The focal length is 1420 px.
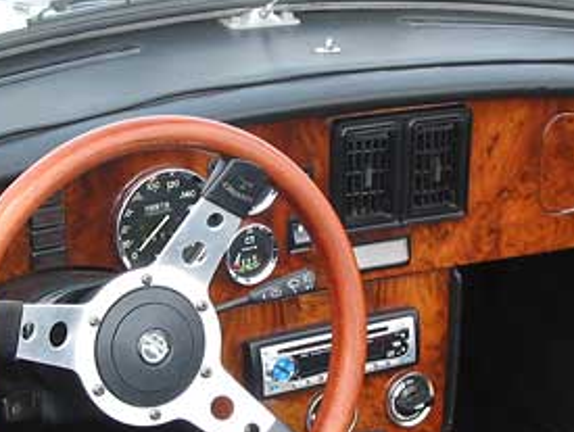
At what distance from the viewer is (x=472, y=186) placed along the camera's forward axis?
283cm

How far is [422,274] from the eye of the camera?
117 inches

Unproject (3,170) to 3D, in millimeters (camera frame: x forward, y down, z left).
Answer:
(2274, -74, 455)

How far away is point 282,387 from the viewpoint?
2.89 m

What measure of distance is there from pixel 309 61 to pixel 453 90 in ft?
0.92

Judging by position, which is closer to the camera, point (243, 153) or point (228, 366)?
point (243, 153)

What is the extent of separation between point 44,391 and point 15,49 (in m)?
0.61

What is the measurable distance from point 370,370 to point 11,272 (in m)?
0.93

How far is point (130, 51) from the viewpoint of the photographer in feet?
8.52

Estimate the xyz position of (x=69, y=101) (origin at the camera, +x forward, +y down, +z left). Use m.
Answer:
(2.39, -0.19, 0.37)

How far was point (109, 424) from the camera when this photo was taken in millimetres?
3249

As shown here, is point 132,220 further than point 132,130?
Yes

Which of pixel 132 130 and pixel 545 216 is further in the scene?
pixel 545 216

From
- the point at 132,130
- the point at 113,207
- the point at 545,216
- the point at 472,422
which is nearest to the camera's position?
the point at 132,130

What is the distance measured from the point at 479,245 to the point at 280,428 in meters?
0.86

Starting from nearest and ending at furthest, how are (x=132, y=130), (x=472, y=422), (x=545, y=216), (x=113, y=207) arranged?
(x=132, y=130)
(x=113, y=207)
(x=545, y=216)
(x=472, y=422)

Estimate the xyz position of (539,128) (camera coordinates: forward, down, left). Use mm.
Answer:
(2819, -173, -498)

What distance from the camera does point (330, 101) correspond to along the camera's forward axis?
2556 mm

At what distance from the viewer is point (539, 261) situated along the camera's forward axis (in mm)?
3630

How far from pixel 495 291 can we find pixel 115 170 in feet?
5.25

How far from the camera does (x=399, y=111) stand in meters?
2.68

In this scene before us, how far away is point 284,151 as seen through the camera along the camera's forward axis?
260 cm

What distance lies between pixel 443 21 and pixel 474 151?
28 centimetres
